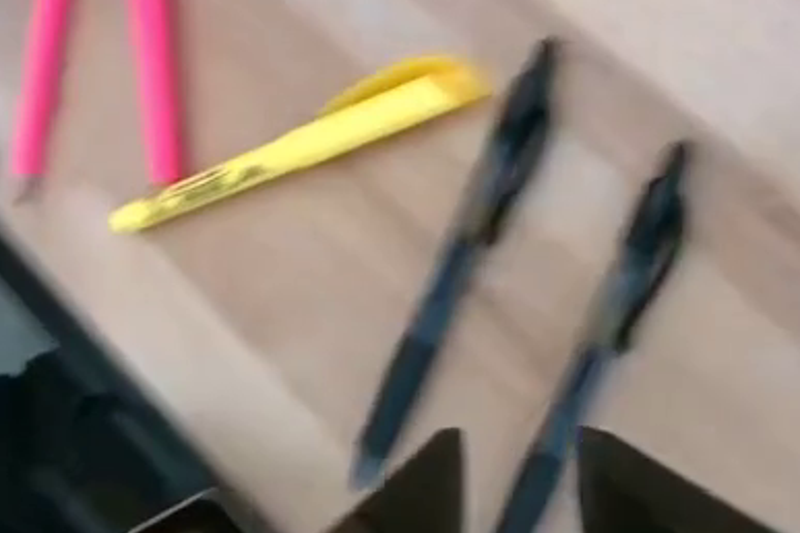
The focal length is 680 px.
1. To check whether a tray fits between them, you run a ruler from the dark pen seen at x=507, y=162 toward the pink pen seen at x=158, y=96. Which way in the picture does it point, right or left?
left
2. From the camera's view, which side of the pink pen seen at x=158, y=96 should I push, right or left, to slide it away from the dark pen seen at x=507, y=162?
right
